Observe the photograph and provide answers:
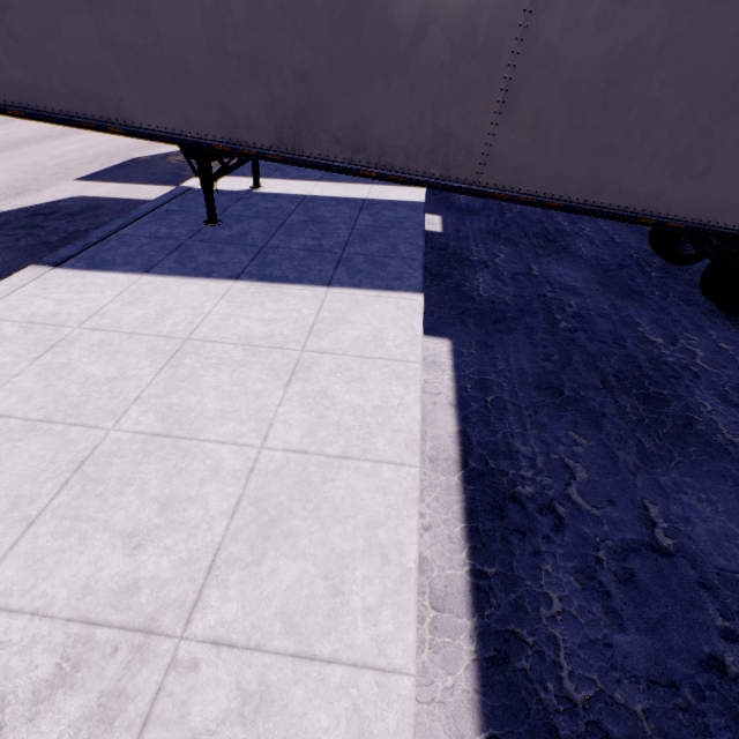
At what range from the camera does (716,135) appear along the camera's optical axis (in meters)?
4.70

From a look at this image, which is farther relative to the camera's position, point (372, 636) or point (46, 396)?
point (46, 396)

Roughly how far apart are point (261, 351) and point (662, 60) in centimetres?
571

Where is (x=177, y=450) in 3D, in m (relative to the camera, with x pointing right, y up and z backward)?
(-1.49, -0.63, -2.86)

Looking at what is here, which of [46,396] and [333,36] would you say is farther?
[333,36]

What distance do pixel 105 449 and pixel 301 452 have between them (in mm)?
1503

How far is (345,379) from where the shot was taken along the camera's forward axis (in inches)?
139

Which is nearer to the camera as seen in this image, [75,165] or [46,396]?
[46,396]

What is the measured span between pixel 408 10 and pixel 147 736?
21.6 ft

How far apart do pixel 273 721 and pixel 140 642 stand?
2.66ft

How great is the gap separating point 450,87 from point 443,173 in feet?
3.28

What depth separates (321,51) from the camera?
4633mm

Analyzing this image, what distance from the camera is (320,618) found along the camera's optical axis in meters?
2.05

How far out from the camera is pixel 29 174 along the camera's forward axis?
9266 millimetres

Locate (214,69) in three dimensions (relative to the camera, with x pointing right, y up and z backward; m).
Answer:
(-2.05, 3.96, -4.89)

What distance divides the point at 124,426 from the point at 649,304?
7798 millimetres

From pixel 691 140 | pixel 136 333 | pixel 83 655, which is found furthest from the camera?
pixel 691 140

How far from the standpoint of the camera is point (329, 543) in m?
2.36

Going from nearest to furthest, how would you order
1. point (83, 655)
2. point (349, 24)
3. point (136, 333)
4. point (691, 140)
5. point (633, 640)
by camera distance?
point (83, 655) < point (633, 640) < point (136, 333) < point (349, 24) < point (691, 140)

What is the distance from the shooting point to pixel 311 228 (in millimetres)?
6465

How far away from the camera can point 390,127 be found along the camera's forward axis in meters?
5.07

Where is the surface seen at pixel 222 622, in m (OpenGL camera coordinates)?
(-0.80, -1.39, -2.02)

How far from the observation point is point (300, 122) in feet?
16.9
